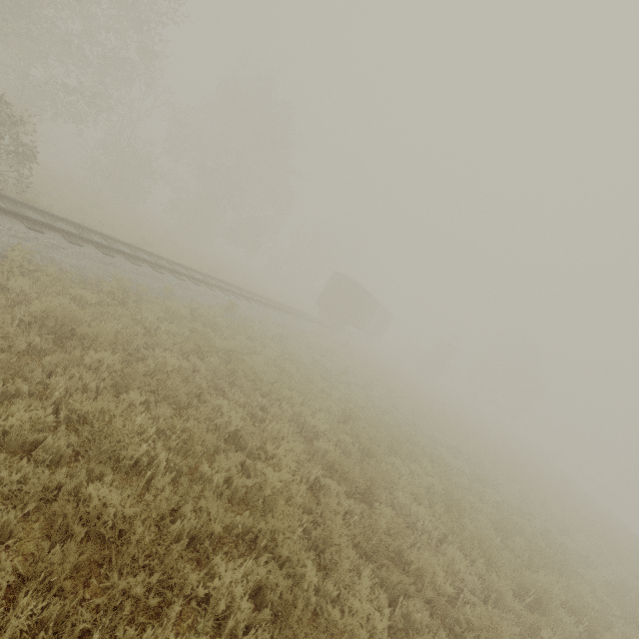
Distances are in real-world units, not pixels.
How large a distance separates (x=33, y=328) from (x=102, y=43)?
70.8 feet

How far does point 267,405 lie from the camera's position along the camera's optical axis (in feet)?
26.3

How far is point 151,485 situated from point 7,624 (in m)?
2.08

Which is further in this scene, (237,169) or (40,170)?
(237,169)

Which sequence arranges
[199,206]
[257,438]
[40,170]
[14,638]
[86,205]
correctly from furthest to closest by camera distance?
[199,206], [40,170], [86,205], [257,438], [14,638]

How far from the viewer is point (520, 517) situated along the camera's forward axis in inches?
421

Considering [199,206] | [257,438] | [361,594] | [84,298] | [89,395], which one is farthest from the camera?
[199,206]

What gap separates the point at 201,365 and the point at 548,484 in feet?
82.7

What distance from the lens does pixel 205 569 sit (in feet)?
11.5

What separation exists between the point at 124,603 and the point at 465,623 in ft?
17.0

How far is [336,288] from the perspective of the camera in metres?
29.5

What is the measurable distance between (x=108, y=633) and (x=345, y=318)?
26.6 meters

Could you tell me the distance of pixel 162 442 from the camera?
4508mm

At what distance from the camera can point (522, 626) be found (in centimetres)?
564

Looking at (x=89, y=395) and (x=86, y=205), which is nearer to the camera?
(x=89, y=395)

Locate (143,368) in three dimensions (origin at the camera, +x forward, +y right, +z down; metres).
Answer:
(5.60, -3.09, 0.87)

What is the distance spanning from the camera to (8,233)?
7762 millimetres

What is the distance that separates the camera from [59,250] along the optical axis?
8.73 metres

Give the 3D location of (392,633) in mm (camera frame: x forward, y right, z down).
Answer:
(4395, 1009, 4319)

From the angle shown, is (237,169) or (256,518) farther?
(237,169)

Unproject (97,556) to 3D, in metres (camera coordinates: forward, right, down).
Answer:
(3.23, -2.24, 2.39)
